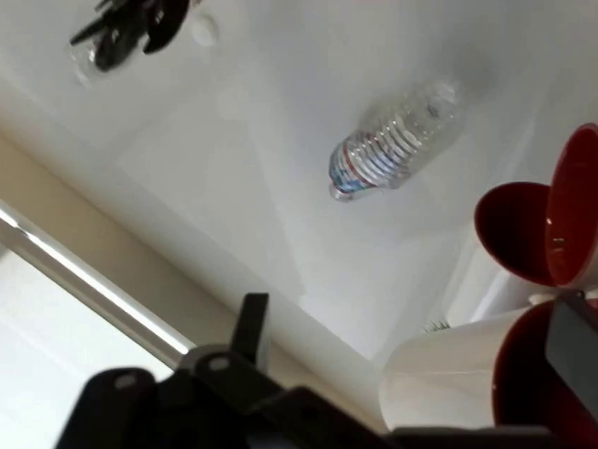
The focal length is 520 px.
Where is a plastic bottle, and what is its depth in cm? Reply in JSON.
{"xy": [392, 146], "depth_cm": 46.2}
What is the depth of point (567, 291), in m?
0.29
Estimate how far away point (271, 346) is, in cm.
110.4
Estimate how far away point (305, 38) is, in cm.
49.9
